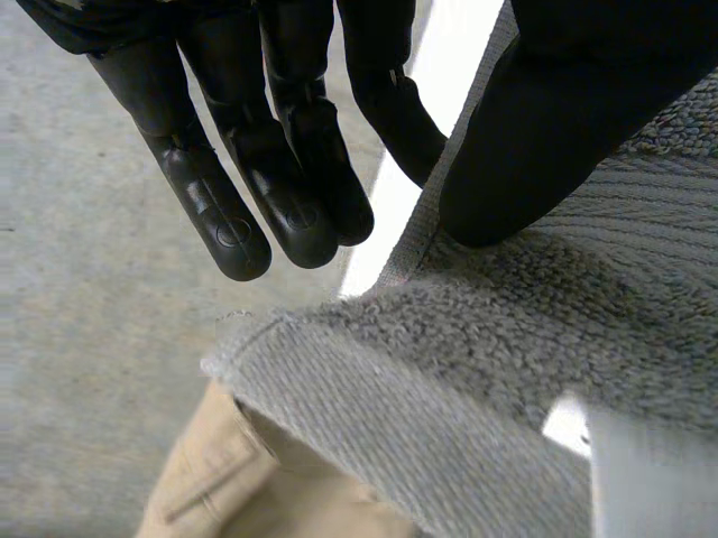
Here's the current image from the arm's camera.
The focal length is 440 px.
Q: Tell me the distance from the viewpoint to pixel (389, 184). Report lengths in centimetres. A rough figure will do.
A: Close to 53 cm.
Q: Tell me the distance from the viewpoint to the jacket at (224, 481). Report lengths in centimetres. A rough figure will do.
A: Close to 22 cm.
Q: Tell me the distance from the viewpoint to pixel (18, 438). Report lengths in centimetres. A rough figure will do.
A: Close to 48 cm.
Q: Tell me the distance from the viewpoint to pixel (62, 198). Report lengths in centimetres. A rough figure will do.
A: Close to 48 cm.
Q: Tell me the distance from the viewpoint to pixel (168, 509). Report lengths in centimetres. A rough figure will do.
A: Close to 21 cm.
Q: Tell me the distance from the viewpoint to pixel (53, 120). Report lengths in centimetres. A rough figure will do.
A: Close to 48 cm.
